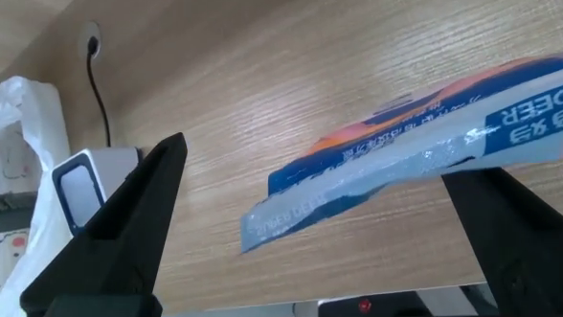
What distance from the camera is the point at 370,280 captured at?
263mm

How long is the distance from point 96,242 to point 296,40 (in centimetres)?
26.7

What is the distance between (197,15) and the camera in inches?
14.20

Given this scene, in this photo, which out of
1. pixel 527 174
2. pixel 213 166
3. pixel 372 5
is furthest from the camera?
pixel 213 166

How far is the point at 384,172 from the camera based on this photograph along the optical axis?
9.4cm

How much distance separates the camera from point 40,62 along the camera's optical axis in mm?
538

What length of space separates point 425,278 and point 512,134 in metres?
0.202

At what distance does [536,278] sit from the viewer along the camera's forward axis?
6.9 cm

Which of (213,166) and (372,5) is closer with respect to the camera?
(372,5)

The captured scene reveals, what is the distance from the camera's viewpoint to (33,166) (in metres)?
0.536

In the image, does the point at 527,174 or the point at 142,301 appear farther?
the point at 527,174

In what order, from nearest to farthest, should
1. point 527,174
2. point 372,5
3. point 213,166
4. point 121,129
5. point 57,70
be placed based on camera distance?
point 527,174
point 372,5
point 213,166
point 121,129
point 57,70

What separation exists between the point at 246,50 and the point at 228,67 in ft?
0.091

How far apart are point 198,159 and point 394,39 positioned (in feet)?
0.769

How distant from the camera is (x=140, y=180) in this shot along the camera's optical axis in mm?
91

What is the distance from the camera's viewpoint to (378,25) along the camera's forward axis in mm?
260

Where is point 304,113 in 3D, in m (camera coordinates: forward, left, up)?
(0.292, -0.022, 0.042)

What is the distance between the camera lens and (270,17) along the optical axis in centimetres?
31.2

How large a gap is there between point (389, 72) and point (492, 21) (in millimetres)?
76

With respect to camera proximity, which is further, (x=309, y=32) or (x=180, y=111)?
(x=180, y=111)

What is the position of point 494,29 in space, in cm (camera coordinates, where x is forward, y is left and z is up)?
(22.1, -15.2, 9.2)

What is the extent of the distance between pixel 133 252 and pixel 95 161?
318 mm

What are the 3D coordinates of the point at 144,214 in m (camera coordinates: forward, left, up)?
(0.083, 0.036, -0.015)
